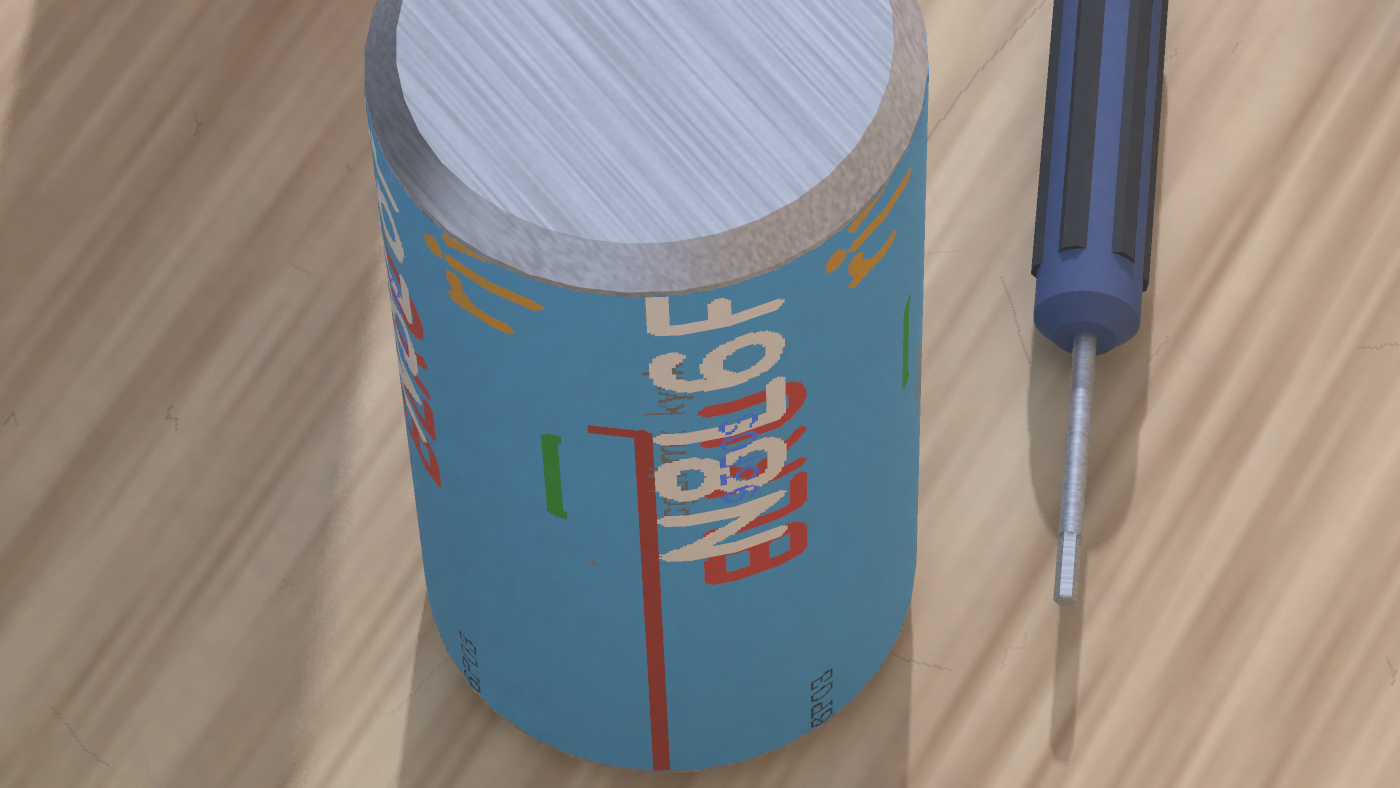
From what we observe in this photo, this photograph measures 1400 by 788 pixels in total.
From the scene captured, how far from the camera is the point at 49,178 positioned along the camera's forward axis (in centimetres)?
76.6

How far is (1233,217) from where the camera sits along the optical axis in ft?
2.489

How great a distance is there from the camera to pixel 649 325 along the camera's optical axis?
0.618 m

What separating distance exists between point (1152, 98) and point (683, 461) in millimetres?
141

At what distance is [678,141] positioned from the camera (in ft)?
2.028

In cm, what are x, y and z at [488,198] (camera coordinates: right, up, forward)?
(-2.4, 2.2, 61.4)

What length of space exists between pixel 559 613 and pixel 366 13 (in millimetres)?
136

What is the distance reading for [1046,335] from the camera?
2.433ft

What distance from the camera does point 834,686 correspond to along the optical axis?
0.705 metres

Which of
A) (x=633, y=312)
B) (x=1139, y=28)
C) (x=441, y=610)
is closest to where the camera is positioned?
(x=633, y=312)

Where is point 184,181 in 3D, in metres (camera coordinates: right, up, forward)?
(-0.073, 0.030, 0.766)

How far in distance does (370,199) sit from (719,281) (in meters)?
0.159

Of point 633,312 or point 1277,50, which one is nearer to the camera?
point 633,312

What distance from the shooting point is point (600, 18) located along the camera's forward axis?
0.628 m

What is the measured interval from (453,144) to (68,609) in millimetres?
136

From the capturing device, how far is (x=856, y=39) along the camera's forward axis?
0.625 meters
